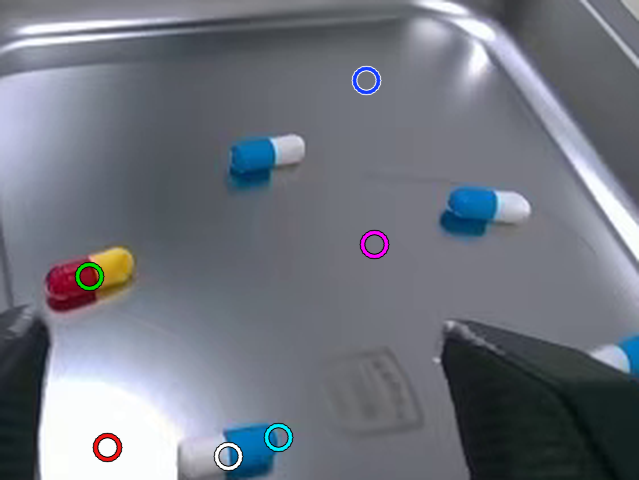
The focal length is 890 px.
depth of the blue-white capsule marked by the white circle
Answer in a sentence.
The photo places the blue-white capsule marked by the white circle at a depth of 16.7 cm.
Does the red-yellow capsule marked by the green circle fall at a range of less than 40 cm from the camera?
yes
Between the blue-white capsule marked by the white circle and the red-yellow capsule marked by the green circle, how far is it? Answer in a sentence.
The distance separating the red-yellow capsule marked by the green circle and the blue-white capsule marked by the white circle is roughly 5.1 cm.
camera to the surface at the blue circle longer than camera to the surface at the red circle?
yes
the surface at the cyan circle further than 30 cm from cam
no
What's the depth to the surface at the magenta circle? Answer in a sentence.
Along the camera's viewing axis, the surface at the magenta circle is 22.1 cm out.
